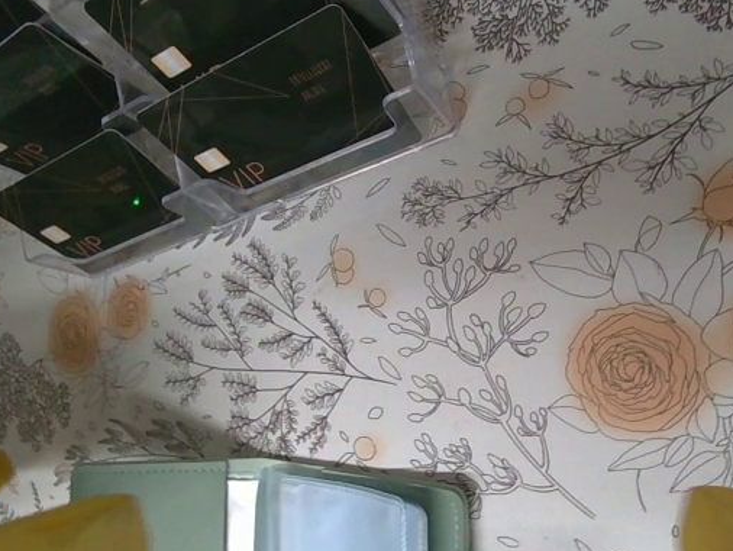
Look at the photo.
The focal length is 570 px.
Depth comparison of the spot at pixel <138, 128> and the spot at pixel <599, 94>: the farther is the spot at pixel <138, 128>.
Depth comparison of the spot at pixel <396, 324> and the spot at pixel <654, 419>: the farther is the spot at pixel <396, 324>.
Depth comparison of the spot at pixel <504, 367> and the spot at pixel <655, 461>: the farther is the spot at pixel <504, 367>.
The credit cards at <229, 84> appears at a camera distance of 7 in.
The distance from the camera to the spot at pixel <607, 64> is 7 in.
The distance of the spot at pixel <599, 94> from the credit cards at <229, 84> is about 5 in.
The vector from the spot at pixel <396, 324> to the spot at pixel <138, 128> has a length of 4 in.
